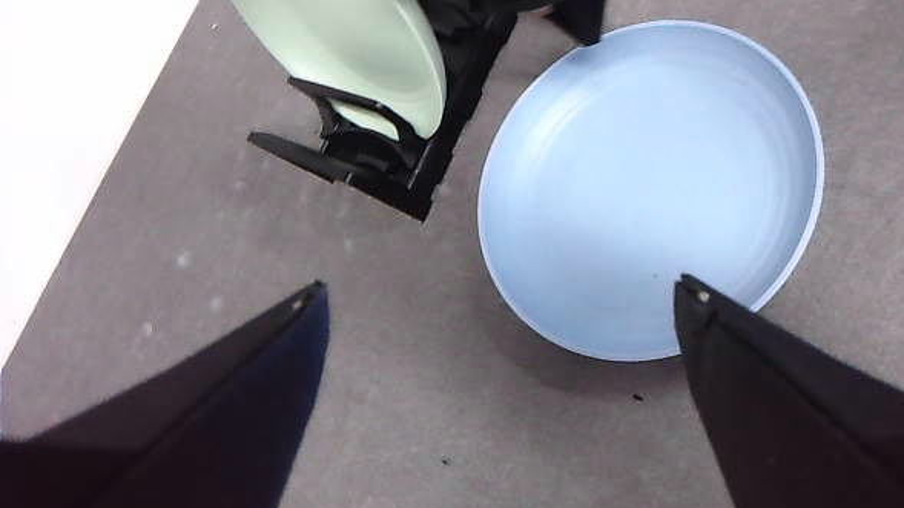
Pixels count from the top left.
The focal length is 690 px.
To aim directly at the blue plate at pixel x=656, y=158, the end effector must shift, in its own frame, down.
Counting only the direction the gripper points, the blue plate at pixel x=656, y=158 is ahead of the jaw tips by 26.2 cm.
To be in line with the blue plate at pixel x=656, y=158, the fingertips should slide 8.8 cm to the right.
